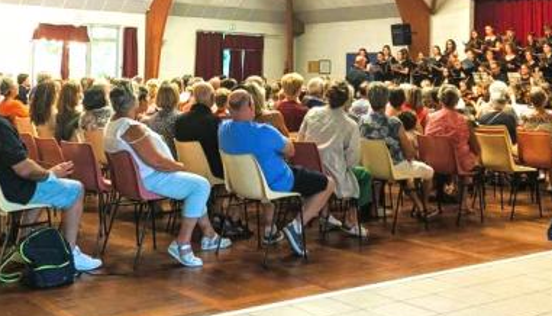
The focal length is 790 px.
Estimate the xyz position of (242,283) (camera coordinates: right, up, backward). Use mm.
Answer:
(-194, -717, -4554)

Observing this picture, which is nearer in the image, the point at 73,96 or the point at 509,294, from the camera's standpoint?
the point at 509,294

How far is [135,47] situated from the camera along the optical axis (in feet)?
57.5

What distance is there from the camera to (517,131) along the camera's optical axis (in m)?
7.69

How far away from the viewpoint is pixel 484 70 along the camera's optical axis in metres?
14.2

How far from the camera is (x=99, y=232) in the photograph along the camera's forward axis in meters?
5.56

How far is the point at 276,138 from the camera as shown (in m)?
5.02

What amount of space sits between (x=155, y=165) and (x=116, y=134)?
335 millimetres

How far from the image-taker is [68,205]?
4.59 meters

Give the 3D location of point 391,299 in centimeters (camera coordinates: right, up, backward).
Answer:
(62, -75, -431)

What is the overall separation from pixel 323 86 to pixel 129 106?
3448mm

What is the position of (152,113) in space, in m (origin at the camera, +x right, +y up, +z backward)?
(-1.12, 0.40, -7.06)

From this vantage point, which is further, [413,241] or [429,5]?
[429,5]

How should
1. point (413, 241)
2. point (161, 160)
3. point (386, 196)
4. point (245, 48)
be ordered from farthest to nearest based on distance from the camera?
1. point (245, 48)
2. point (386, 196)
3. point (413, 241)
4. point (161, 160)

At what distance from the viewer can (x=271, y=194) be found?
16.5 feet

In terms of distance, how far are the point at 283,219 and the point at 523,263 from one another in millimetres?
2018

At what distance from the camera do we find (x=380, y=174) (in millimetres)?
6259

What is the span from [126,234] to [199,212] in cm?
118

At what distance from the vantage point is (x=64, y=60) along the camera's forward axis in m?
16.8

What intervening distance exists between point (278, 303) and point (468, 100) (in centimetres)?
907

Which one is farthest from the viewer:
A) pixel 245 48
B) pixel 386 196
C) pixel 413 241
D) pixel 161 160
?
pixel 245 48

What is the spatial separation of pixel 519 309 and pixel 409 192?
2.67 m
